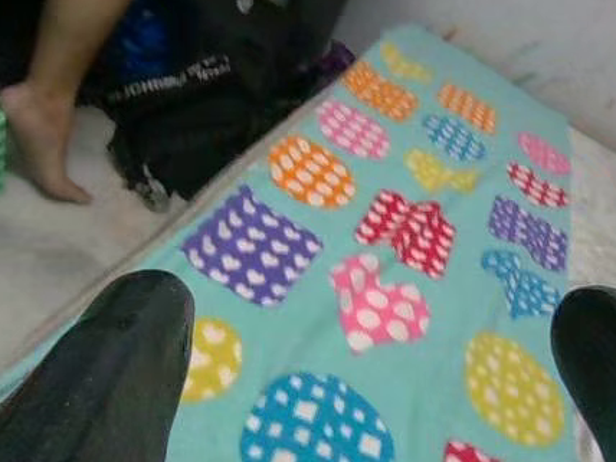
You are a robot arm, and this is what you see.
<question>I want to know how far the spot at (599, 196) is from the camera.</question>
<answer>110.9 centimetres</answer>
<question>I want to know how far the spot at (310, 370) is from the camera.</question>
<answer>50.2 centimetres</answer>
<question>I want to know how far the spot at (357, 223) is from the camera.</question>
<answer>69.4 centimetres</answer>
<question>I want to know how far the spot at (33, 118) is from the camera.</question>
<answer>98.1 centimetres</answer>
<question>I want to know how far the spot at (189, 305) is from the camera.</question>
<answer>10.1 centimetres</answer>
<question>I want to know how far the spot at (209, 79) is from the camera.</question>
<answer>120.4 centimetres</answer>
